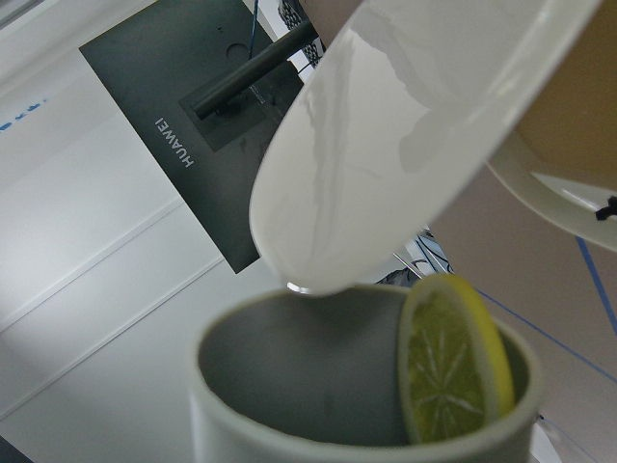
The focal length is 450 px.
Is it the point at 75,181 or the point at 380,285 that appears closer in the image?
the point at 380,285

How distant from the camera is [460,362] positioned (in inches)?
4.62

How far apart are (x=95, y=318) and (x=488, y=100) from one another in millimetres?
2881

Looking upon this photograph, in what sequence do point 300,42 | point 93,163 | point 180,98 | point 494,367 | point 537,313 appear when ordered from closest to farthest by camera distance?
1. point 494,367
2. point 537,313
3. point 300,42
4. point 180,98
5. point 93,163

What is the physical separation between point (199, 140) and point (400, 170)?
30.71 inches

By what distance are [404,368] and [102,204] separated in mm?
2655

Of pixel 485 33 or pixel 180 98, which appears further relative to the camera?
pixel 180 98

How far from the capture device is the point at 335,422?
5.82 inches

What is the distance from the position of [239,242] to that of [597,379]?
60.0cm

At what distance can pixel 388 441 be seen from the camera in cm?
14.5

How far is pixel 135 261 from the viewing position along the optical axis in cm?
260.6

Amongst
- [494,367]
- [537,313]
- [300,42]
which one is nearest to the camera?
[494,367]

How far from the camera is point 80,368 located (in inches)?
104.46

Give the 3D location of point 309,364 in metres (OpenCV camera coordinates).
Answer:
(0.000, 0.045, 0.148)

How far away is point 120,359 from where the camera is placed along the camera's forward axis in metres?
2.70

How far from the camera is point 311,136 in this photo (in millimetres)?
135

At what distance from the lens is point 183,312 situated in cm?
273.9

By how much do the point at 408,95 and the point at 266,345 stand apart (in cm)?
8.7

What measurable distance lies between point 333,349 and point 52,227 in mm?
2730

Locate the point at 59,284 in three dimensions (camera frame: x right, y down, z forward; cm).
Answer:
(-142.5, 30.7, 253.4)

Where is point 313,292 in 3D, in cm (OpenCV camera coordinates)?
(0.1, 1.5, 10.9)

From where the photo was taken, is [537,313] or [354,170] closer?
[354,170]

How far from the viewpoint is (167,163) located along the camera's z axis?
2.746ft
